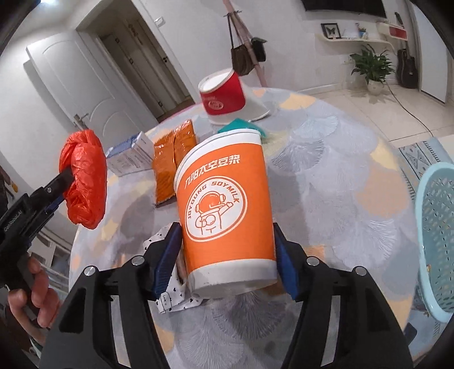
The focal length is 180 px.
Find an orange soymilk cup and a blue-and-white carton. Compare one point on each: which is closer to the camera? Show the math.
Orange soymilk cup: pixel (227, 216), depth ~ 9.3 cm
Blue-and-white carton: pixel (129, 155), depth ~ 25.5 cm
Depths: 9.3 < 25.5
Closer to the camera: orange soymilk cup
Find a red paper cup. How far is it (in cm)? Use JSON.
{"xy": [223, 94], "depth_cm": 18.8}
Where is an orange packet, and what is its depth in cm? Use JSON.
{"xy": [173, 159], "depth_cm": 20.8}
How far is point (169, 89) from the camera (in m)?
2.804
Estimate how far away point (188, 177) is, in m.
0.118
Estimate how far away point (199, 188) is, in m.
0.108
